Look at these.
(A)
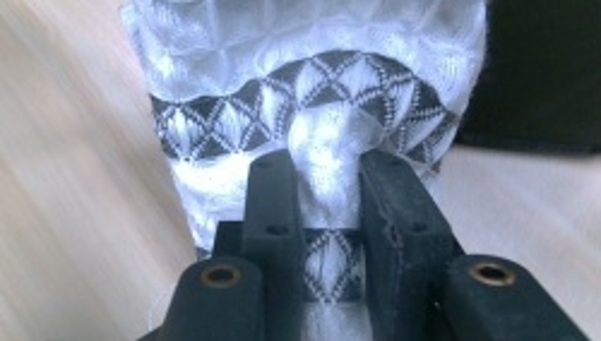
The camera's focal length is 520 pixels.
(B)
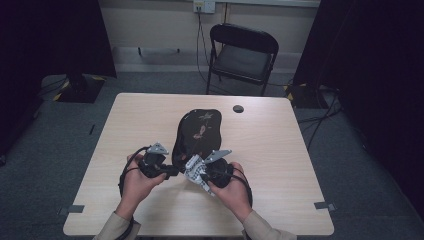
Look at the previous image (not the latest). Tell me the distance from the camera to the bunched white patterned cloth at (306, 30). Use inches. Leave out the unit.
3.7

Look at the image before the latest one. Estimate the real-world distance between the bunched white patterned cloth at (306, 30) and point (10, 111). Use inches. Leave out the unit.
5.0

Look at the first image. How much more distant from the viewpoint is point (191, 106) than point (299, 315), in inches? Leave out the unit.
0.8

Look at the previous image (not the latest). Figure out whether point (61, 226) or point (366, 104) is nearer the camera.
point (366, 104)

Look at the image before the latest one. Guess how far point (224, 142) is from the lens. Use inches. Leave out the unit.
3.9

